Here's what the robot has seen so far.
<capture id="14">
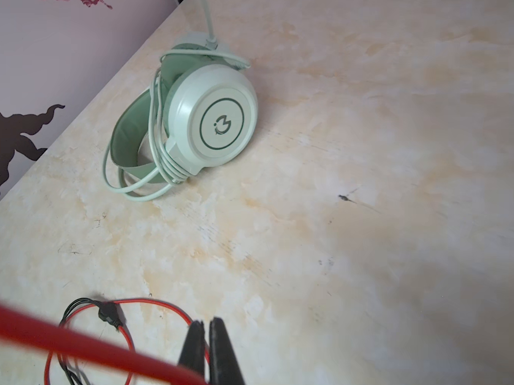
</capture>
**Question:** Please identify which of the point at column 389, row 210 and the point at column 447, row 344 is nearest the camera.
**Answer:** point at column 447, row 344

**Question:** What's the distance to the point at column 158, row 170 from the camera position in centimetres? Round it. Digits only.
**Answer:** 25

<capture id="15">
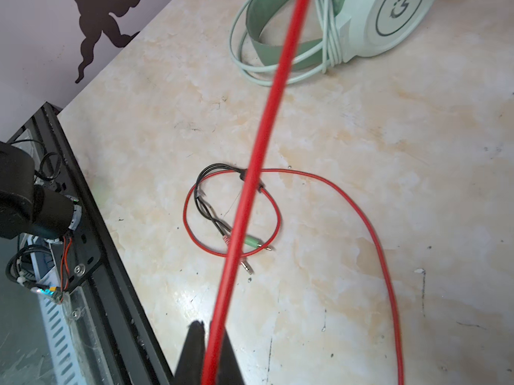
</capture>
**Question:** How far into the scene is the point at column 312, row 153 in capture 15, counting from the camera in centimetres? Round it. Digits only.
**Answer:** 31

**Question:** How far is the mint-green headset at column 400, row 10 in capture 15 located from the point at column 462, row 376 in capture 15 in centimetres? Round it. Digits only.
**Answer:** 30

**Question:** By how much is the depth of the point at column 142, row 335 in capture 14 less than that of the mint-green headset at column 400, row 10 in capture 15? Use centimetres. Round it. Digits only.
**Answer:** 6

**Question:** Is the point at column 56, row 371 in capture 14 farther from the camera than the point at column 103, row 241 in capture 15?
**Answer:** no

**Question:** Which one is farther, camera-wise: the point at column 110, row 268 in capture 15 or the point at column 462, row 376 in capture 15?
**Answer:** point at column 110, row 268 in capture 15

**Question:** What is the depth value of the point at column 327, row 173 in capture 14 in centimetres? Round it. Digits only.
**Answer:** 26

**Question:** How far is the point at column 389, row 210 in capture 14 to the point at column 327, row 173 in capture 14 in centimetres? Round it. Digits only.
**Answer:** 6

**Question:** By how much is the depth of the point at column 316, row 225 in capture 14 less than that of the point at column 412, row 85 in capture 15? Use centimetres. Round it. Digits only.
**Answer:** 7

